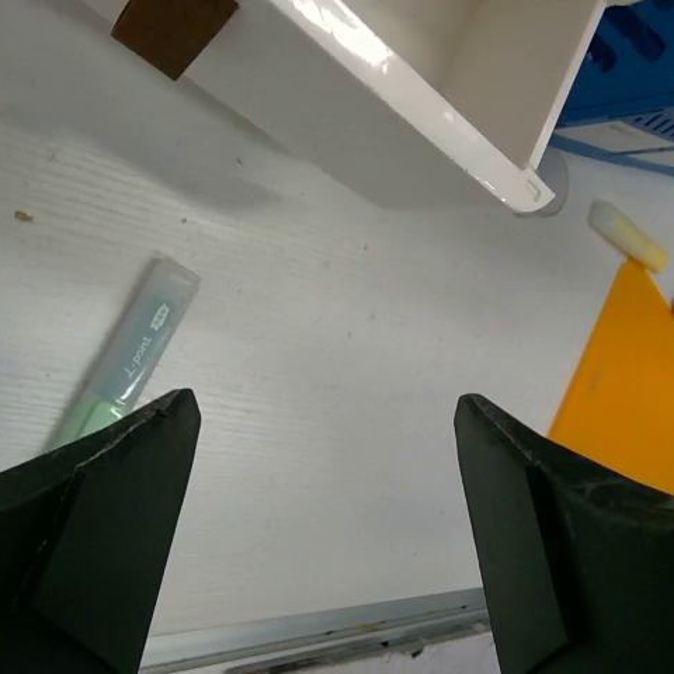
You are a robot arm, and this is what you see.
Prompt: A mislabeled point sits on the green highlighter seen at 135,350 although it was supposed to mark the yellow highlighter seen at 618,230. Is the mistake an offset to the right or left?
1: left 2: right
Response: 1: left

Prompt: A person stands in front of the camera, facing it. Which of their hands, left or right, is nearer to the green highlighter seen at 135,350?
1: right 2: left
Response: 1: right

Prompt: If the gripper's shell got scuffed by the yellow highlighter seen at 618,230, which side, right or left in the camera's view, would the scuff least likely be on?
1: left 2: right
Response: 1: left

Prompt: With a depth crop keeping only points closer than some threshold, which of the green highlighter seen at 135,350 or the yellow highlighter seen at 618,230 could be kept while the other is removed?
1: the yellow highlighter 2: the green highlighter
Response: 2: the green highlighter

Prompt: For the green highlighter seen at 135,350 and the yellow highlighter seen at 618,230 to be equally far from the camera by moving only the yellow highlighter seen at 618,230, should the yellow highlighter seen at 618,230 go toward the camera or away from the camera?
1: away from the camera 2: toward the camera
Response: 2: toward the camera

